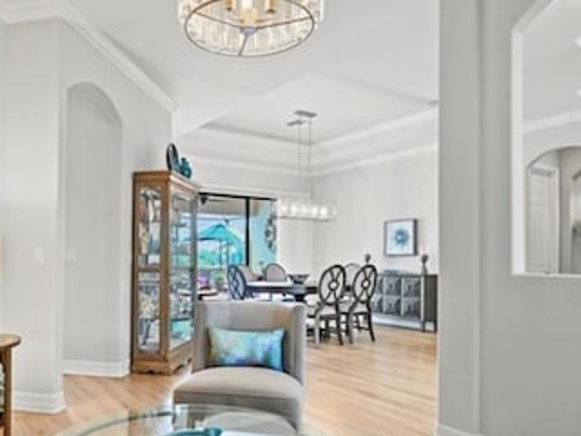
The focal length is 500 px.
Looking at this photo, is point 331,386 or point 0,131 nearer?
point 0,131

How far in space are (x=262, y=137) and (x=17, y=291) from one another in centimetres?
548

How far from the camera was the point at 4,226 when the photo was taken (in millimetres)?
3367

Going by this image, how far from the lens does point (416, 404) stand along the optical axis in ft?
12.6

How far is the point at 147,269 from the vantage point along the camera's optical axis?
474 cm

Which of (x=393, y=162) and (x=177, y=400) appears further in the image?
(x=393, y=162)

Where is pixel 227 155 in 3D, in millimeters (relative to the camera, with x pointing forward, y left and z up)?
(8339, 1077, 1004)

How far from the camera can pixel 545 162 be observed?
25.3ft

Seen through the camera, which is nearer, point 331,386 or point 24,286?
point 24,286

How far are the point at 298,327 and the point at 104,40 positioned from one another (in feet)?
9.22

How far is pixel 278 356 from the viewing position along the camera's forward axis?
299 centimetres

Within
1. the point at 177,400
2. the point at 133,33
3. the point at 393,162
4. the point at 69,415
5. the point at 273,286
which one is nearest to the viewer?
the point at 177,400

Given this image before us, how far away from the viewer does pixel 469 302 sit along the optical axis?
299 cm

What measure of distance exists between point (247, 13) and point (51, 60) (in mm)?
1948

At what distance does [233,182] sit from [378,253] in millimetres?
2665

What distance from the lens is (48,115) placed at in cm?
343

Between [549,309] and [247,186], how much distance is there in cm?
641

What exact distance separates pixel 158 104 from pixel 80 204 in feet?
5.00

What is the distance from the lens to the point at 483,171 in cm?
301

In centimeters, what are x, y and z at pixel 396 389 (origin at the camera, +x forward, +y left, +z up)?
(427, -86, -144)

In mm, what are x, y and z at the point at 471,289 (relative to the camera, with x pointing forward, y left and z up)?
(2993, -982, -417)

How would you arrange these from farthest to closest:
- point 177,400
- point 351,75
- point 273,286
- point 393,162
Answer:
1. point 393,162
2. point 273,286
3. point 351,75
4. point 177,400

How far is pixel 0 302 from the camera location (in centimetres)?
329
